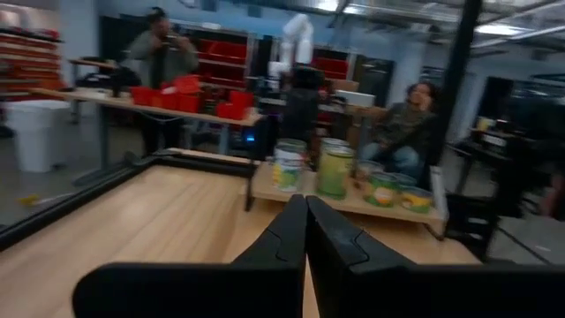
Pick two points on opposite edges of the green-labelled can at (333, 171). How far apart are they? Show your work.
True size ≈ 6.2 cm
Opposite edges: (319, 169), (348, 174)
Size in pixels = √((348 - 319)² + (174 - 169)²) = 29 px
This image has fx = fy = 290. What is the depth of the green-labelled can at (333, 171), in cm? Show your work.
Distance from the camera = focal length · true size / size in pixels = 290 · 6.2 / 29 = 62.0 cm
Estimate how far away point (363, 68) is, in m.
4.739
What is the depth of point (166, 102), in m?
2.259
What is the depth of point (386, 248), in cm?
6.6
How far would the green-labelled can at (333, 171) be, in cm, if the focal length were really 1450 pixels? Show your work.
Distance from the camera = focal length · true size / size in pixels = 1450 · 6.2 / 29 = 310.0 cm
